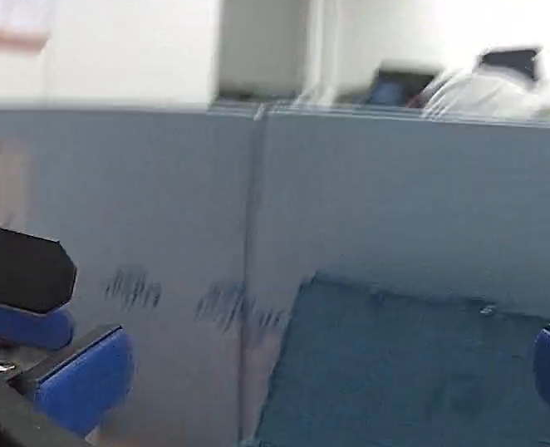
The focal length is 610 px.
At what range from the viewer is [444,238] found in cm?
34.2

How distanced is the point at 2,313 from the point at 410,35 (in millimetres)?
4003

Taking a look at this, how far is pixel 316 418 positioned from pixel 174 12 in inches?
118.75

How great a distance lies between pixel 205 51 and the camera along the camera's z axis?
329.6cm

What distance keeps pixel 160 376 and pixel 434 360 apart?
0.25 m

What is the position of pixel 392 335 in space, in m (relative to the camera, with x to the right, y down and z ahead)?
(0.060, 0.058, 0.313)

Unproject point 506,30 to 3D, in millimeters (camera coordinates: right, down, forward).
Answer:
(1439, -1204, 3570)

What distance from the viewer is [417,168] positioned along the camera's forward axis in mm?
346

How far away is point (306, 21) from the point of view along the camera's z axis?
162.02 inches

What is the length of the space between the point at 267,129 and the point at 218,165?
0.190ft

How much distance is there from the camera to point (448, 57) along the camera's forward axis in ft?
12.38

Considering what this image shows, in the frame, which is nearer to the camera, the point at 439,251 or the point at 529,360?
the point at 529,360

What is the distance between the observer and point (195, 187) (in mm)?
438

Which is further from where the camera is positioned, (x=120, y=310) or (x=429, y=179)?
(x=120, y=310)

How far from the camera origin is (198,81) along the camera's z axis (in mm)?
3276

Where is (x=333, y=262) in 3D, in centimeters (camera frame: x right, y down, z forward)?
(3.5, 2.3, 37.3)

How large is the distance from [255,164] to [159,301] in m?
0.13

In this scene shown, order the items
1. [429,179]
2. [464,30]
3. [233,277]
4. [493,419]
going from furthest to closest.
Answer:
1. [464,30]
2. [233,277]
3. [429,179]
4. [493,419]

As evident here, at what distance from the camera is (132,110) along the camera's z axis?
45.4 centimetres

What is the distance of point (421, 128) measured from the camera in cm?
34.2

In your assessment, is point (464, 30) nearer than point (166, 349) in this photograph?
No

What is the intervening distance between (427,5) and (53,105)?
3777mm

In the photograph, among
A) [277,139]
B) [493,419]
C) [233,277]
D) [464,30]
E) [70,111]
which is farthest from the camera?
[464,30]
